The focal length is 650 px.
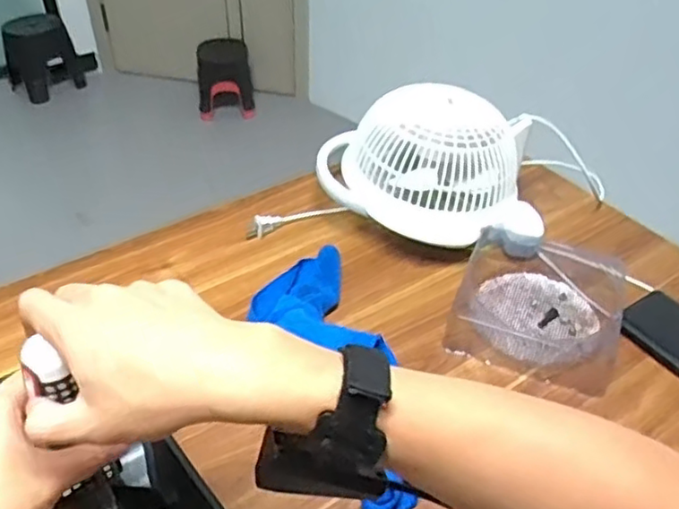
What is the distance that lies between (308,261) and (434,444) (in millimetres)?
464

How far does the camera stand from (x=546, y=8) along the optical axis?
1.263 metres

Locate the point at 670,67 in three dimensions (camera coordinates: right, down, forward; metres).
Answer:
(0.462, -0.261, 0.910)

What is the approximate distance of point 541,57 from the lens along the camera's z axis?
52.52 inches

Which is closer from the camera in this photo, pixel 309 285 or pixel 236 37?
pixel 309 285

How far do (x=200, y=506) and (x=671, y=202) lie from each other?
3.119ft

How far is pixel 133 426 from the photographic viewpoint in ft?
1.060

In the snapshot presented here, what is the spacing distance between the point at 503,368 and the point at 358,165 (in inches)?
12.14

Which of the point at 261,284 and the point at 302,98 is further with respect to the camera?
the point at 302,98

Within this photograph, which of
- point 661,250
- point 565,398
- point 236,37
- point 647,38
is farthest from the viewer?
point 236,37

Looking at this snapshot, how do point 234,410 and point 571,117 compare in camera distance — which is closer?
point 234,410

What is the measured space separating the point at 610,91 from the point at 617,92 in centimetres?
1.8

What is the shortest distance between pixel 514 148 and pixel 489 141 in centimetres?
5.0

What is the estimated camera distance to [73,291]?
373 mm

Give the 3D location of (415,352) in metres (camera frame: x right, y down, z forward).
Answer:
(0.078, 0.102, 0.674)

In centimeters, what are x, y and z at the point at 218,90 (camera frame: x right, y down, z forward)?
(-50.4, -67.9, 270.6)

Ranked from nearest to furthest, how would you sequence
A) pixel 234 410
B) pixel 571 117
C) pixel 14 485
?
1. pixel 234 410
2. pixel 14 485
3. pixel 571 117

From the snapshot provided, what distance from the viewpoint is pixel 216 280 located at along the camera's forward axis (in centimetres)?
74.9

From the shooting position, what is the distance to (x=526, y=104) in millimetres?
1447

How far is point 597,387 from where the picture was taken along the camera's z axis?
2.199 ft

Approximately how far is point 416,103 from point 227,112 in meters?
2.095

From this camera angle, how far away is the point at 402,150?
772 mm

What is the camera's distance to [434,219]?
771 millimetres
